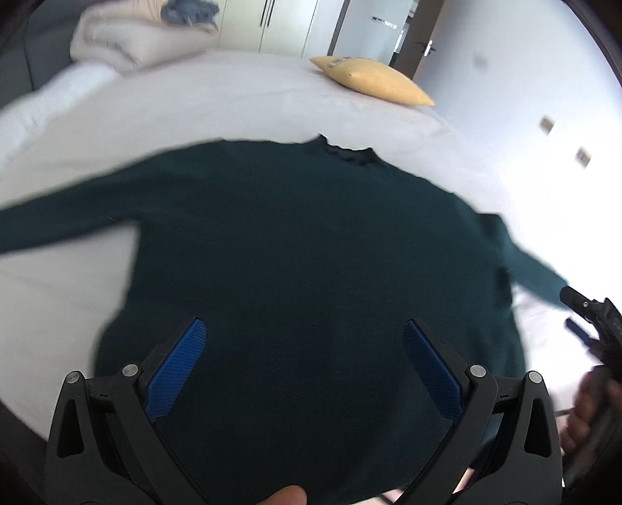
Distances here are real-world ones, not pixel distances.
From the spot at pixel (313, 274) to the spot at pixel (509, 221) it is 66.9 cm.
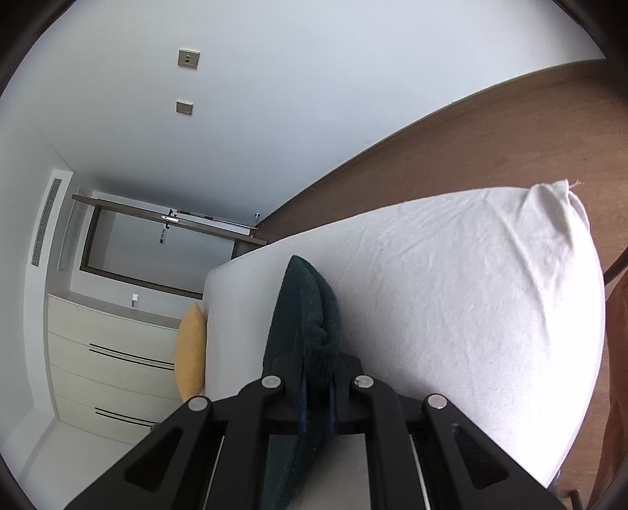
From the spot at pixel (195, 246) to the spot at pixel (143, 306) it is 139.3 cm.
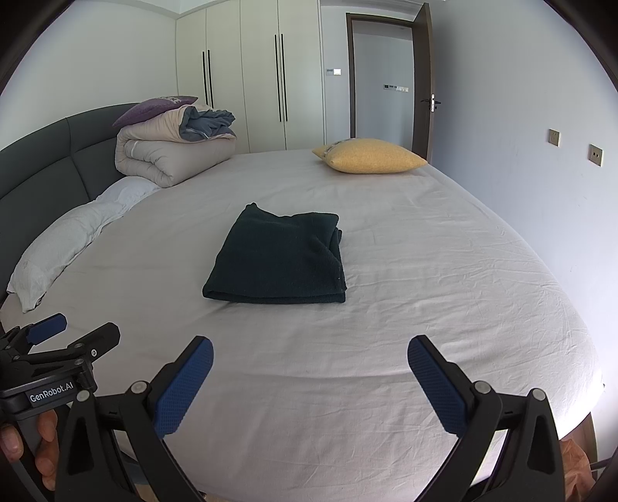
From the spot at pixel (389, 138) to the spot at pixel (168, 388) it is 386.3 cm.
